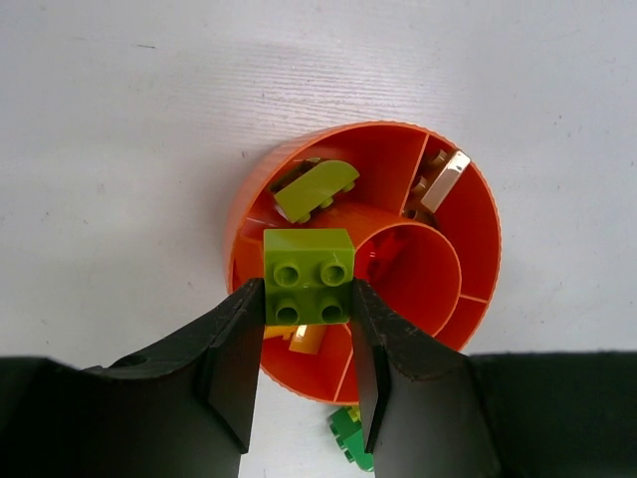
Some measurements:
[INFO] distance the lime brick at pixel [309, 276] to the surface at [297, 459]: 252 mm
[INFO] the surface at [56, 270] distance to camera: 238 mm
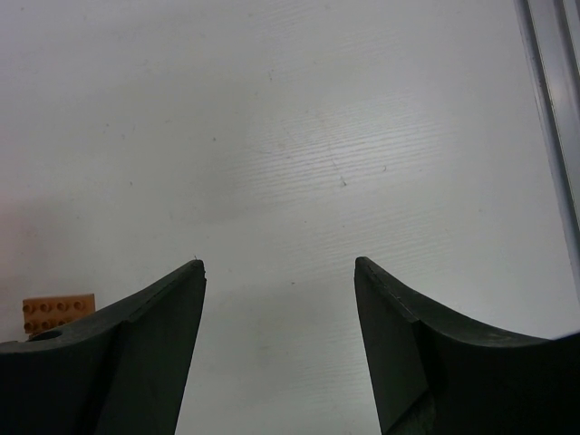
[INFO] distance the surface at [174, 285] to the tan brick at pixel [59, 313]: 281 mm
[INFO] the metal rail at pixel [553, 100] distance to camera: 308 mm
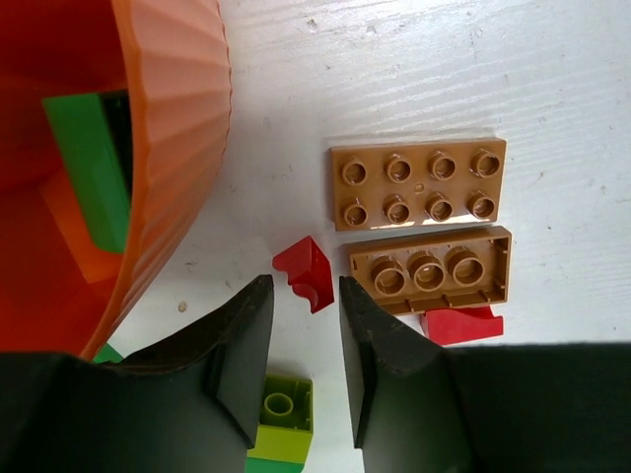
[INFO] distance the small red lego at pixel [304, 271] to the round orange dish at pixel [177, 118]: 83 mm
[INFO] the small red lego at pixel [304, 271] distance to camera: 137 mm
